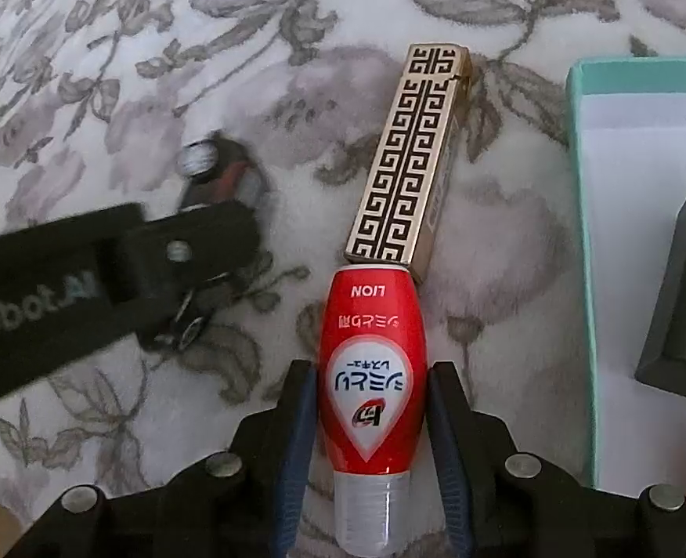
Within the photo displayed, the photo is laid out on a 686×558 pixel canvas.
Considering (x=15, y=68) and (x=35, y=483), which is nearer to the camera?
(x=35, y=483)

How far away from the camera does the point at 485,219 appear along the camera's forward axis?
0.451ft

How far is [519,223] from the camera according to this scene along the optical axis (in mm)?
134

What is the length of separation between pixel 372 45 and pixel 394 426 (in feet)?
0.463

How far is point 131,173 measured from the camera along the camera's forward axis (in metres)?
0.196

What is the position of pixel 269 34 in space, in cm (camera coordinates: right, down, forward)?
(-3.4, -10.9, 19.4)

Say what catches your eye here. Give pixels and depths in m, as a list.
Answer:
- red bottle (372, 386): 0.109 m

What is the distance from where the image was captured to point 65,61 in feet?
0.859

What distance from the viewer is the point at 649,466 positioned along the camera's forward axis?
0.099m

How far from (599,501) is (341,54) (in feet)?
0.566

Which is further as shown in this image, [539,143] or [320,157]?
[320,157]

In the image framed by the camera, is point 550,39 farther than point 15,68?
No

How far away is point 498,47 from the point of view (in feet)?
0.503

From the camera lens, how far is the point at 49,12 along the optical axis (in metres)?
0.316

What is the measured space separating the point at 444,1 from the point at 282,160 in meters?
0.093

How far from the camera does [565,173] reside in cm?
13.3

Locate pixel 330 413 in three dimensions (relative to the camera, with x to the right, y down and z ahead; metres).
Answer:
(-0.003, 0.032, 0.113)

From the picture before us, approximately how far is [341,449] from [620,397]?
0.072 metres
